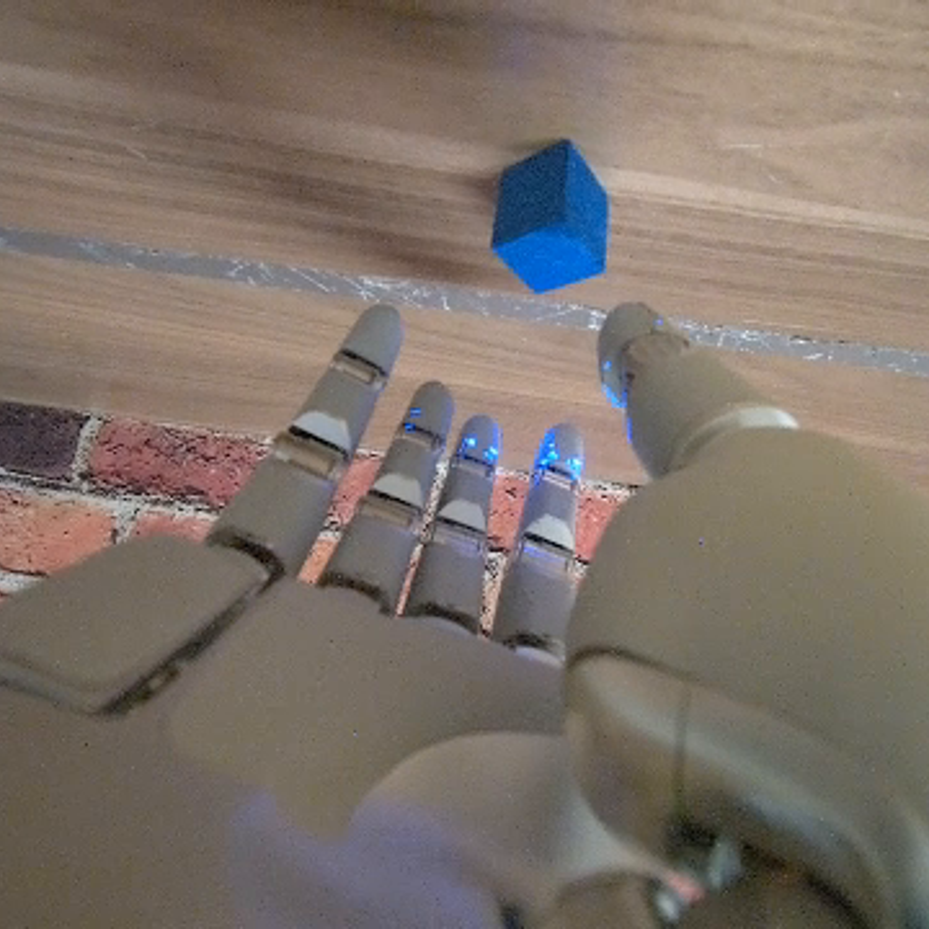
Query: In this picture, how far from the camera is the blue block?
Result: About 15.9 cm
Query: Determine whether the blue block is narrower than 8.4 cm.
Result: Yes
